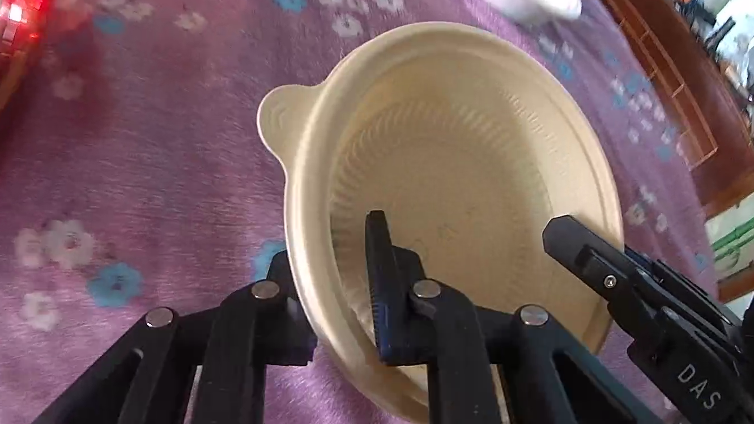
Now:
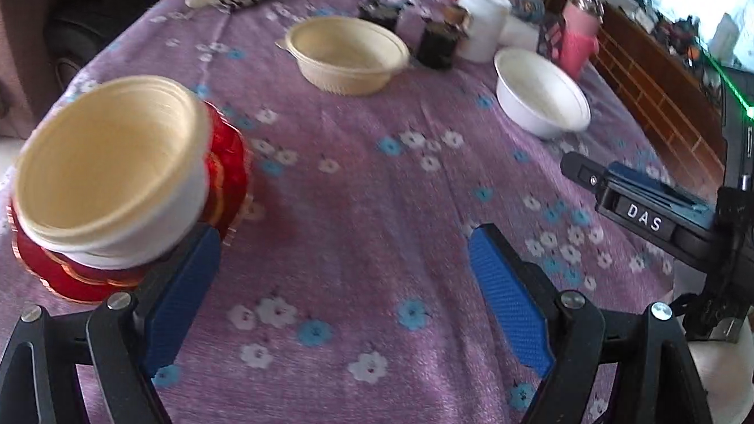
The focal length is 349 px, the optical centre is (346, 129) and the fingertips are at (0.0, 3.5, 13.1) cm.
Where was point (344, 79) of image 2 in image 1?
out of view
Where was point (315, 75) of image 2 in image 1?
out of view
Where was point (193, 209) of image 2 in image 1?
out of view
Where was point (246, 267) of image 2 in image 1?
[41, 170]
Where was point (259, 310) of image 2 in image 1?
[47, 239]
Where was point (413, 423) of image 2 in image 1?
out of view
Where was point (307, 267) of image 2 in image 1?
[118, 173]
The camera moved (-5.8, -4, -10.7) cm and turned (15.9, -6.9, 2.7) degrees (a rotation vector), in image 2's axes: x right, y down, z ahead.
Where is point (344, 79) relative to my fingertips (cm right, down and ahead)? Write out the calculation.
Same point in image 1: out of view, so can't triangulate
Estimated depth: about 37.0 cm
Right of the camera = (x - centre x) * depth / focal length = (344 - 346) * 37.0 / 349 = -0.2 cm
Down from the camera = (y - centre y) * depth / focal length = (79 - 129) * 37.0 / 349 = -5.3 cm
From the fingertips = (right, down, depth) - fingertips = (-0.2, -5.3, 37.0) - (0.0, 3.5, 13.1) = (-0.2, -8.8, 23.9) cm
Is that point where the fingertips would close? no
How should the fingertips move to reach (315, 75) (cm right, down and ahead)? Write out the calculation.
Same point in image 1: out of view, so can't triangulate
Estimated depth: about 37.9 cm
Right of the camera: about -3.3 cm
Down from the camera: about -6.0 cm
From the fingertips = (right, down, depth) - fingertips = (-3.3, -6.0, 37.9) - (0.0, 3.5, 13.1) = (-3.3, -9.5, 24.8) cm
Is that point where the fingertips would close? no
